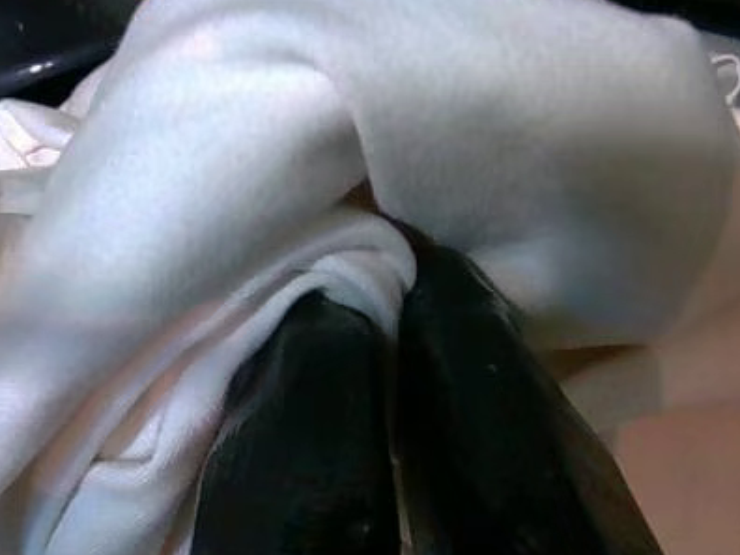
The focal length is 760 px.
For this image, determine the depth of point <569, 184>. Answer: approx. 8.1 cm
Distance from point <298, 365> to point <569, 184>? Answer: approx. 3.5 cm
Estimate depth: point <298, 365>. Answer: approx. 6.9 cm
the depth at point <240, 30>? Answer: approx. 7.3 cm
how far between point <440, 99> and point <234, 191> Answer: approx. 2.2 cm
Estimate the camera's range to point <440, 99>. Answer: approx. 7.5 cm
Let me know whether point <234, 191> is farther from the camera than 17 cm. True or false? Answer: false
